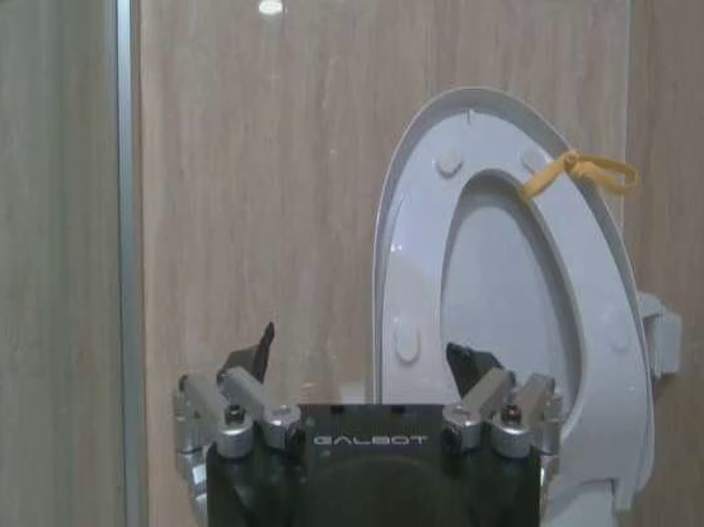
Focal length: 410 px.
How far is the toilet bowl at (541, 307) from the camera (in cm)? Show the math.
Actual size ≈ 37.3 cm
Edge pixels: (374, 307), (638, 307)
Size in the image = 638 − 374 = 264 px
Distance from the camera = focal length × actual size ÷ size in the image = 410 × 37.3 ÷ 264 = 57.9 cm
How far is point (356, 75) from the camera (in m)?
0.887
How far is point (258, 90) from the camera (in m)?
0.856
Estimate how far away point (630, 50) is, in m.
0.963
